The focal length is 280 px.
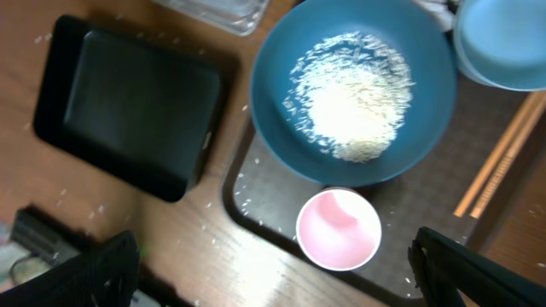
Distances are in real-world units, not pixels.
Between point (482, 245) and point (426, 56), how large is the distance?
0.702 ft

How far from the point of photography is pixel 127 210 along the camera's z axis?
1.379 feet

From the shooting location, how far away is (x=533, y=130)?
0.283 meters

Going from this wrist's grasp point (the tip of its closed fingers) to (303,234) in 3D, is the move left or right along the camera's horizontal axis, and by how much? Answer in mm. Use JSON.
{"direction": "right", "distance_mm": 33}

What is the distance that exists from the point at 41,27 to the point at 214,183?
0.385 meters

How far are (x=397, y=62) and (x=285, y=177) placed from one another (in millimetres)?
187

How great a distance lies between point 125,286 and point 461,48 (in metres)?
0.310

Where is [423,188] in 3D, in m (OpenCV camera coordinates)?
(0.174, 0.041, 0.313)

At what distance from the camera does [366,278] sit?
13.22 inches

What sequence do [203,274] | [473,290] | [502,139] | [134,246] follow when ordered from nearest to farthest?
[473,290] → [134,246] → [502,139] → [203,274]

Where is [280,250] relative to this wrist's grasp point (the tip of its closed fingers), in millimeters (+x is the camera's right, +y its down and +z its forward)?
(13, 92, 263)

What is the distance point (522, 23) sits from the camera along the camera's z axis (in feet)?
0.915

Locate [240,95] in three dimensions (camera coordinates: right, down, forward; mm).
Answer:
(-40, -74, 364)

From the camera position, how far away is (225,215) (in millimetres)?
365

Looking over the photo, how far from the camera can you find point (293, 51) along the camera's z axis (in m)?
0.326

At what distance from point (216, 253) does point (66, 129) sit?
31.0 centimetres

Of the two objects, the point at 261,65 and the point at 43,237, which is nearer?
the point at 261,65

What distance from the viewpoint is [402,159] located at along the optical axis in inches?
11.23

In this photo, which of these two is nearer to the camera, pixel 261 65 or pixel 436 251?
pixel 436 251

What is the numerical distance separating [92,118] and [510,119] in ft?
1.787

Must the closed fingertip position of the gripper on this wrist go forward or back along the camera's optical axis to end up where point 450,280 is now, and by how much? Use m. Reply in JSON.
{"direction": "back", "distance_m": 0.023}

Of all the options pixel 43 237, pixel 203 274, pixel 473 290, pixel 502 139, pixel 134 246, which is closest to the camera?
pixel 473 290

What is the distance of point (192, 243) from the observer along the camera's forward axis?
39.6 cm

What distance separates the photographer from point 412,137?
11.47 inches

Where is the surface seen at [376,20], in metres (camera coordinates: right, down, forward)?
(0.114, -0.142, 0.296)

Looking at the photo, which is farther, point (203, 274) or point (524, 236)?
point (203, 274)

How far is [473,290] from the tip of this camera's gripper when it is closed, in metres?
0.057
